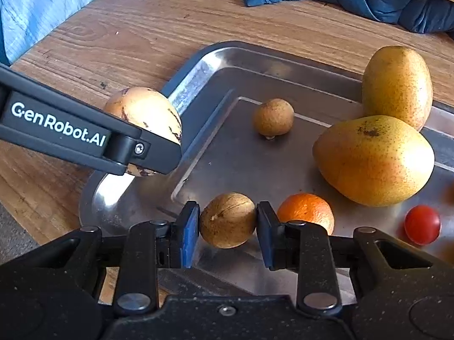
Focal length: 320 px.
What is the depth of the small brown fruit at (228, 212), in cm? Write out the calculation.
Real size ≈ 2.4 cm
Edge pixels: (228, 193), (228, 248)
Size in pixels = 248 - 193 = 55 px
Distance from the camera = focal length * real size / size in pixels = 320 * 2.4 / 55 = 14.0 cm
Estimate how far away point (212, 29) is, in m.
0.318
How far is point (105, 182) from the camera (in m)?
0.200
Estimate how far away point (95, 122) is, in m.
0.096
